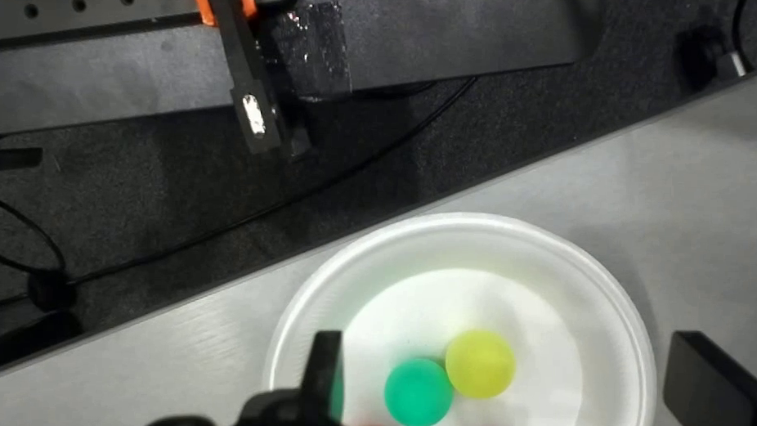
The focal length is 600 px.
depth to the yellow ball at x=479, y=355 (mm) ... 334
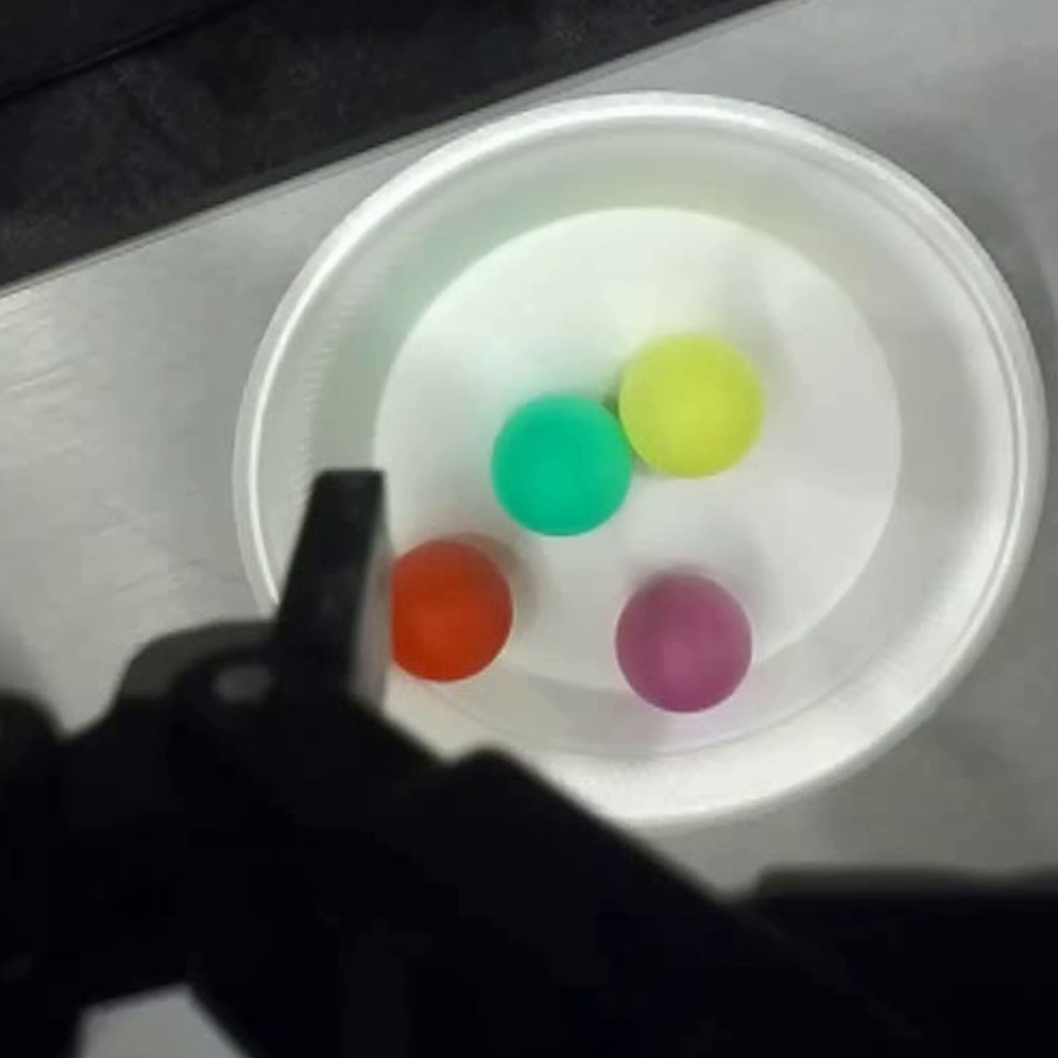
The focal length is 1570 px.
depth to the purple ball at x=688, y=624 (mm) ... 439
